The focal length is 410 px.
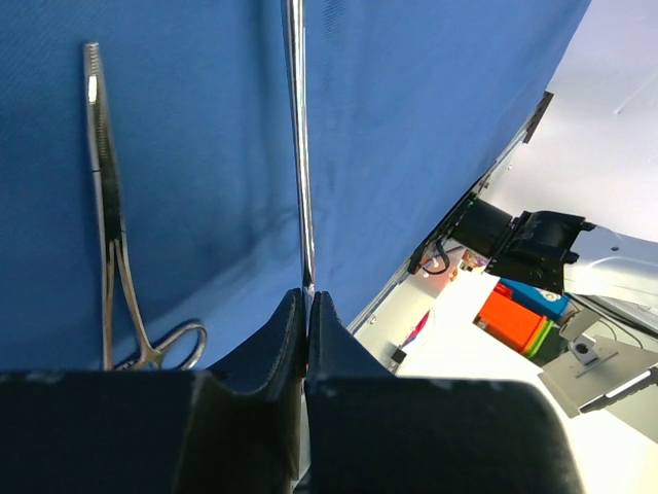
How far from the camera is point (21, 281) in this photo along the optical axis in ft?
0.286

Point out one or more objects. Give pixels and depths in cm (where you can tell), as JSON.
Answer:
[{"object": "ring-handled forceps", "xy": [106, 206]}, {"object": "slim steel instrument", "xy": [299, 144]}, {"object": "blue wrap", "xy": [432, 114], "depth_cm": 23.6}]

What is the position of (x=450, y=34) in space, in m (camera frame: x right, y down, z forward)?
(0.060, -0.106, 0.195)

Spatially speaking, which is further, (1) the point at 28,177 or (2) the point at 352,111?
(2) the point at 352,111

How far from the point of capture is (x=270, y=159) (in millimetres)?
134

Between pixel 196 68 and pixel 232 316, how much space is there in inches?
4.23

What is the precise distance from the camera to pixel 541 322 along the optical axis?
2.669m

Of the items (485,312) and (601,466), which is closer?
(601,466)

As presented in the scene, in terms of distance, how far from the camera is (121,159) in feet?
0.296

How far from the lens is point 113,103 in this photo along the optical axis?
81 millimetres

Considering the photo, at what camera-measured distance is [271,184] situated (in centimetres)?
14.3

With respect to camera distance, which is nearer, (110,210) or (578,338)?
(110,210)

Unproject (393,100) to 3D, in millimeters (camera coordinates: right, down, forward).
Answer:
(30, -69, 183)

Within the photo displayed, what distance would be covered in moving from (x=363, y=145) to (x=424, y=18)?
5.7cm

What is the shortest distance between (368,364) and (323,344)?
15mm

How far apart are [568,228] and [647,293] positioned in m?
0.094

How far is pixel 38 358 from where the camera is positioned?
0.102 metres

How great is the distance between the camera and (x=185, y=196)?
0.112 metres
